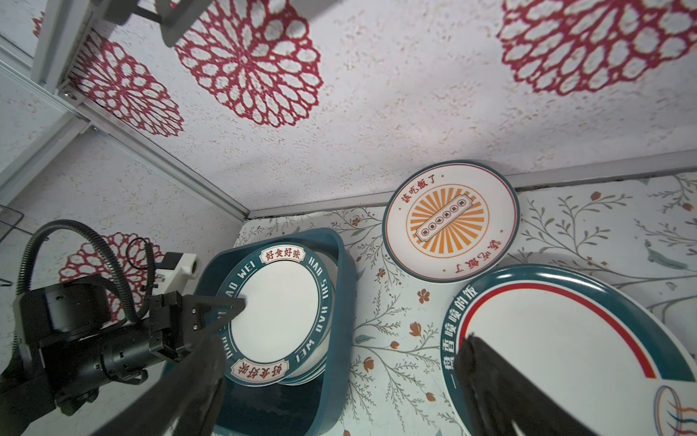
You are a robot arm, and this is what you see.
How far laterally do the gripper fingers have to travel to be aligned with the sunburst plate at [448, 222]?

148 mm to the right

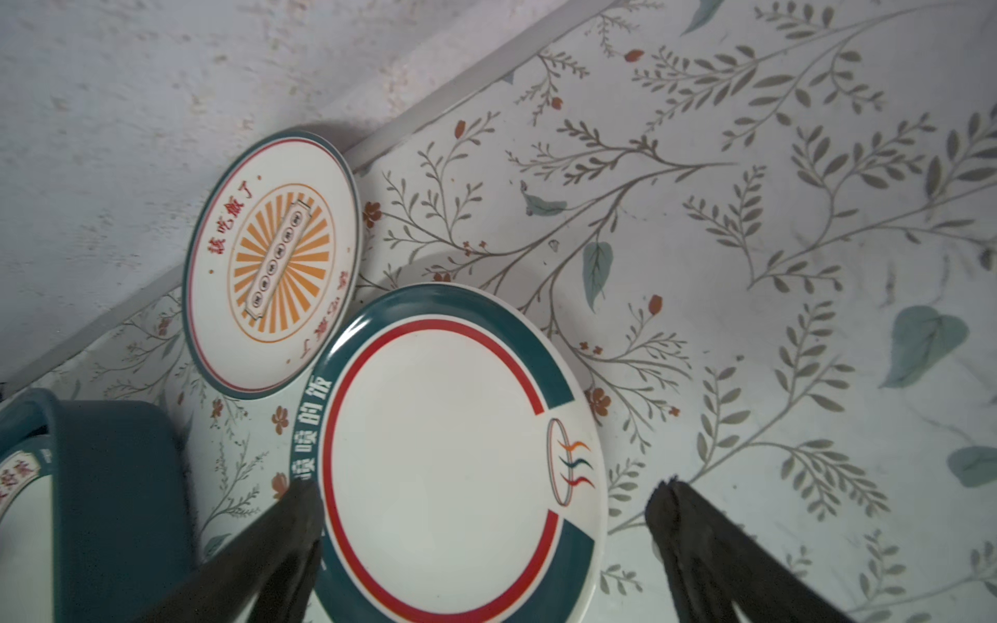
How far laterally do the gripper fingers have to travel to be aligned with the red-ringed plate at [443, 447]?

26 mm to the left

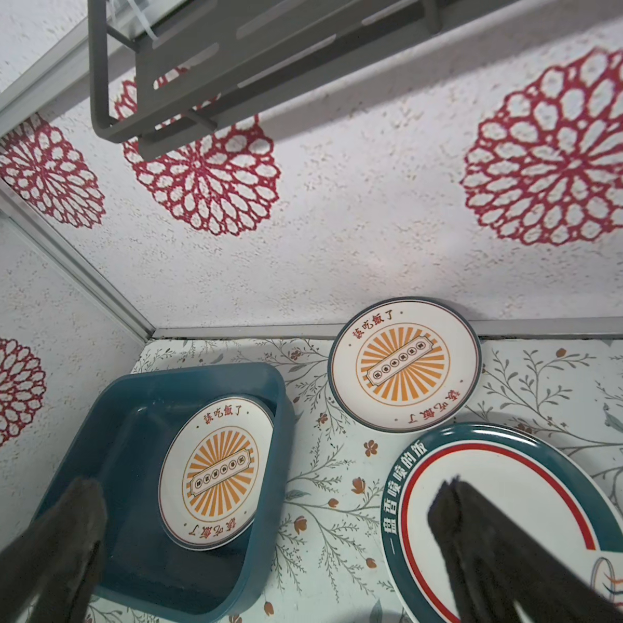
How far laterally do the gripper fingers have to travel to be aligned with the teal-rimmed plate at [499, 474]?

206 mm to the right

